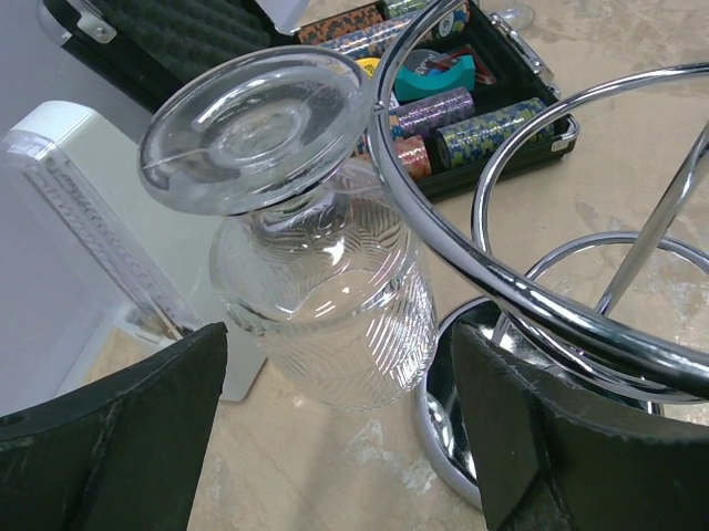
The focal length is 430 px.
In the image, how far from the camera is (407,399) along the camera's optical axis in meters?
0.292

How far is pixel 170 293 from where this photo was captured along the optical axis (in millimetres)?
244

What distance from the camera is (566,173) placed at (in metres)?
0.365

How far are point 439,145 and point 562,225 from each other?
11.9 centimetres

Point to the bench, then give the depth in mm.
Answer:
(332, 482), 274 mm

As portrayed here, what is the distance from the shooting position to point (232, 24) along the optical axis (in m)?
0.412

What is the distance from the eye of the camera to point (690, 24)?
43.2 cm

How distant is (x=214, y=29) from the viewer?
1.201 feet

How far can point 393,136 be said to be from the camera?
374mm

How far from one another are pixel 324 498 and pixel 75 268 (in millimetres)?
203

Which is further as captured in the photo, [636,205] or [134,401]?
[636,205]

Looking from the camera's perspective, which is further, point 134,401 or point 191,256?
point 191,256

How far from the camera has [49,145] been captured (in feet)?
0.596

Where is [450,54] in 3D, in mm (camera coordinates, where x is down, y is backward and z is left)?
(-223, -447, -92)

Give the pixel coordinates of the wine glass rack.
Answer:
(532,299)

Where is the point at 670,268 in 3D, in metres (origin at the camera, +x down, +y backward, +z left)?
(-0.001, -0.304, -0.220)

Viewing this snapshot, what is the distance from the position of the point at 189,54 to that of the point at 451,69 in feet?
0.808

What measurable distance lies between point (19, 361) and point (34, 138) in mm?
243

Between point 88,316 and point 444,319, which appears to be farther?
point 88,316
